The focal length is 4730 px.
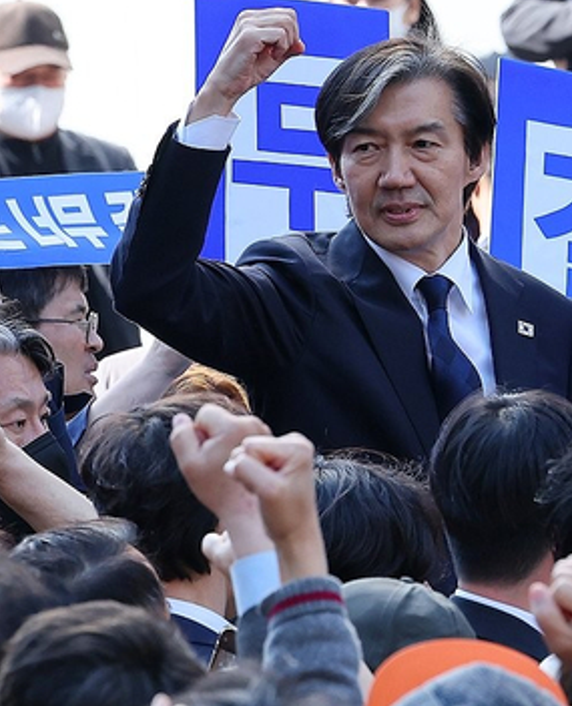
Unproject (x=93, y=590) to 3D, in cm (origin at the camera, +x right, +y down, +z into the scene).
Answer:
(-29, 35, 705)

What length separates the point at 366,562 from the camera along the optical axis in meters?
7.70

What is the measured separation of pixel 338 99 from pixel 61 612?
3.77 meters

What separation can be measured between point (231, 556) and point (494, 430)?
1270mm

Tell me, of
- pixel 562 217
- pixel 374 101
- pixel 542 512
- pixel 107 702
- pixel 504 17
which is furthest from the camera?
pixel 504 17

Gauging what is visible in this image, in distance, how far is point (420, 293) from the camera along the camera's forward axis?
9464 mm

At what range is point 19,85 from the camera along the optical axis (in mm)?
15801

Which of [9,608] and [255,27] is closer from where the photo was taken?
[9,608]

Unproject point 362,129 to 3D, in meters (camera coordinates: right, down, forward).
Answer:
(0.15, -0.45, 9.44)

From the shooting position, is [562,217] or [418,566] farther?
[562,217]

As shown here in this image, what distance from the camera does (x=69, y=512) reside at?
8.85m

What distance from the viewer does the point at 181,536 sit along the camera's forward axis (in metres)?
8.22

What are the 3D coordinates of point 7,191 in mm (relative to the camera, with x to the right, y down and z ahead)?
(-725, -419, 12308)

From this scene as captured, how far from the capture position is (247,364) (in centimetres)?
915

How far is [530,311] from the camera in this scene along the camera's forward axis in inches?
383

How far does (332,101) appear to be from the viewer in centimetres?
952

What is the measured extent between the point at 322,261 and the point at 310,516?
387 cm

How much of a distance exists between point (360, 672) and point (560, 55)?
11.9 meters

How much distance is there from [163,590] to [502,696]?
2301 millimetres

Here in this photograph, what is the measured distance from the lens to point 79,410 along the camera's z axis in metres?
12.0

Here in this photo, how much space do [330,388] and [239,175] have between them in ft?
7.47

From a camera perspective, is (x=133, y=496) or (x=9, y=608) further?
(x=133, y=496)

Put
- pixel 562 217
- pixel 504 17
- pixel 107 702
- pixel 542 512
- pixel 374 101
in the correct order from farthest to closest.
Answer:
pixel 504 17 > pixel 562 217 > pixel 374 101 > pixel 542 512 > pixel 107 702
